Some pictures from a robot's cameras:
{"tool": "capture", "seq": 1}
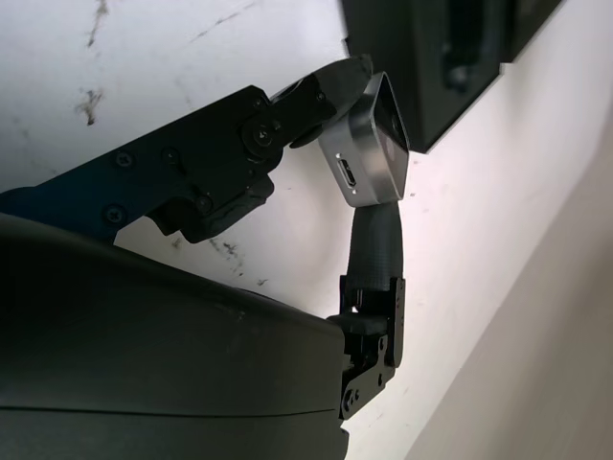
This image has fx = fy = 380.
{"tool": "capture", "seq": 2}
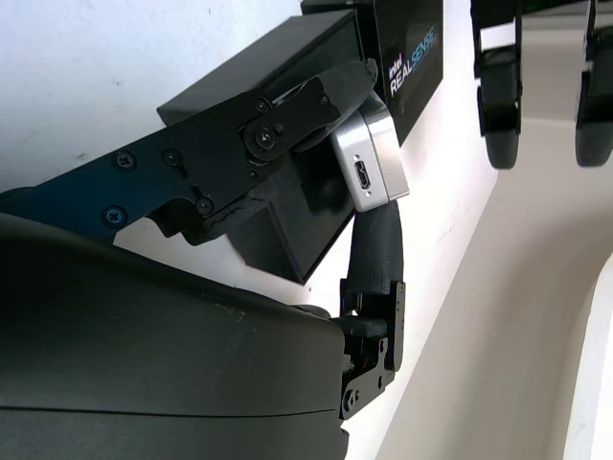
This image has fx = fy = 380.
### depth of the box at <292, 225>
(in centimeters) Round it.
16 centimetres.

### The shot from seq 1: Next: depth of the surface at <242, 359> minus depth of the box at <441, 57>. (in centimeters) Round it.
-10 centimetres.

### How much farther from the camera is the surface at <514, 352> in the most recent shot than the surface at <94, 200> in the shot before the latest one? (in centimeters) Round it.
59 centimetres.

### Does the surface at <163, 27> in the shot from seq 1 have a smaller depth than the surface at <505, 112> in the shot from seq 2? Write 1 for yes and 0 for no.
1

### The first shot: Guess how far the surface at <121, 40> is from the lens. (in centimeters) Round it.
11 centimetres.

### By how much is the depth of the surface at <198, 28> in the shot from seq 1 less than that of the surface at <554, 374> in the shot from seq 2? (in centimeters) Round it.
49 centimetres.

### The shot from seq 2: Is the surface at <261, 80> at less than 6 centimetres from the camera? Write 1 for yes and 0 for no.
0

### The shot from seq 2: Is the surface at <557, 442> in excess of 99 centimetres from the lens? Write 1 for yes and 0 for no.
0

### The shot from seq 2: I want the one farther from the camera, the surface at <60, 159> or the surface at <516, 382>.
The surface at <516, 382>.

